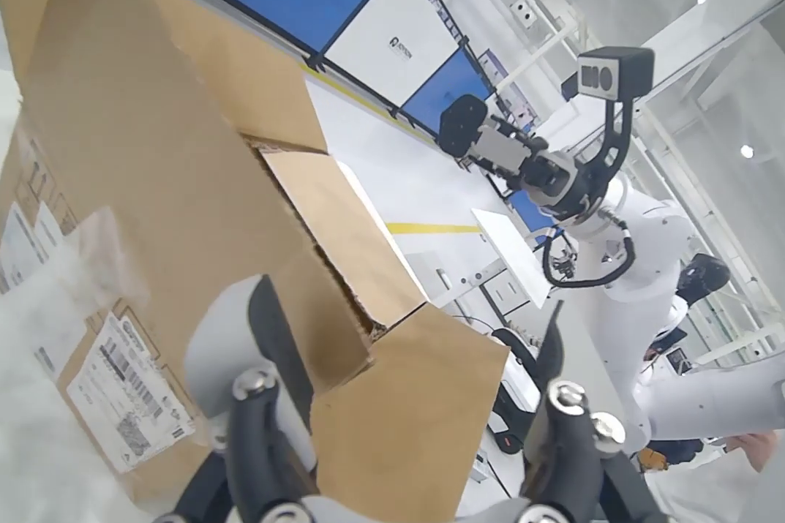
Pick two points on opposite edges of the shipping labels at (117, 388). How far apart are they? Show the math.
Physical span ≈ 8.0 cm
Edge pixels: (91, 346), (159, 454)
Span in the image = √((159 − 91)² + (454 − 346)²) = 128 px
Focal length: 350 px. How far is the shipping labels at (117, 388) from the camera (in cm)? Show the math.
Depth = focal length × physical span ÷ span in the image = 350 × 8.0 ÷ 128 = 21.9 cm
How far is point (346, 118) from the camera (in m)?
2.96
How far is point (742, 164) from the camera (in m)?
5.09
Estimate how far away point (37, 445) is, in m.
0.23
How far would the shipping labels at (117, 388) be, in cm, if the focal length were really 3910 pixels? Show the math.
Depth = focal length × physical span ÷ span in the image = 3910 × 8.0 ÷ 128 = 244.4 cm
